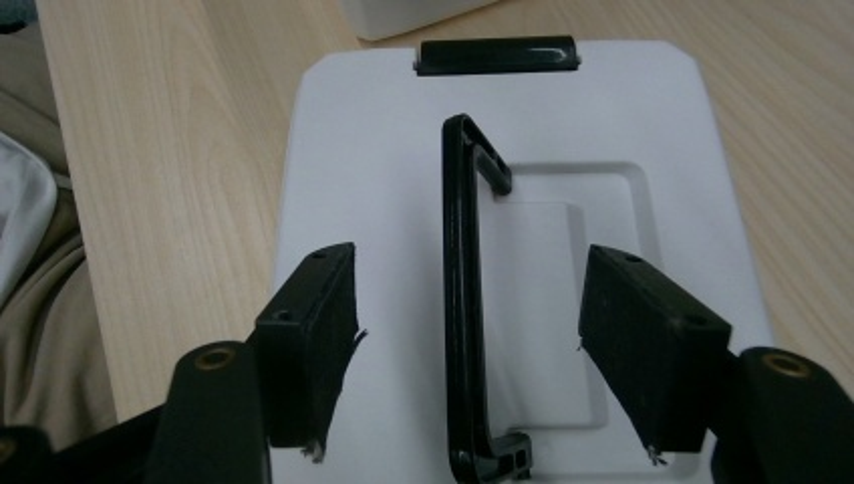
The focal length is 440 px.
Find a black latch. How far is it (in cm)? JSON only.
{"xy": [496, 55], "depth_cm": 18.8}
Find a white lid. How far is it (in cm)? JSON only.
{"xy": [373, 152], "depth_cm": 17.8}
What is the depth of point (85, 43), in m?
0.237
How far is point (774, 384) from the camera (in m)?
0.061
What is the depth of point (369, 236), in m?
0.167
